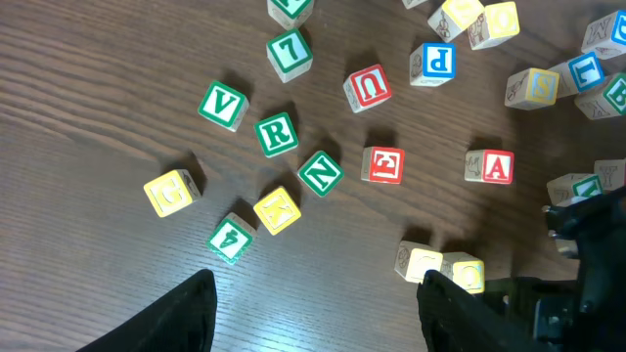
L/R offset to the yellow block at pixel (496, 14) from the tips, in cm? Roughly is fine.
Measured left/right from the fingertips, the yellow block at pixel (496, 14) sits 16 cm right.
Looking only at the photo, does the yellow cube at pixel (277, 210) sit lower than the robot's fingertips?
No.
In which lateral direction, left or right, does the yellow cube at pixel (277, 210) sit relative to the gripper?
To grasp the yellow cube at pixel (277, 210), the jaws have to slide left.
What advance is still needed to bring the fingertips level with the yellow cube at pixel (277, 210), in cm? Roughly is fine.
Projected onto the approach axis, the distance from the fingertips to the yellow cube at pixel (277, 210) comes to 16 cm.
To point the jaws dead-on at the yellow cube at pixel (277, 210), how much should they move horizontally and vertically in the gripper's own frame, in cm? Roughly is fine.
To line the gripper up with the yellow cube at pixel (277, 210) in its own frame, it should move 3 cm left and 7 cm down.
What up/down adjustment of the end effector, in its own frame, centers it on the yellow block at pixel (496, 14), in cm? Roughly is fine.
In the gripper's frame, the vertical correction needed to align with the yellow block at pixel (496, 14) is 8 cm up.
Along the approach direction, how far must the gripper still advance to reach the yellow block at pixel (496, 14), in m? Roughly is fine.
The forward distance from the fingertips along the gripper's axis to the yellow block at pixel (496, 14) is 0.25 m.
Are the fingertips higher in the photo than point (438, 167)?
No.
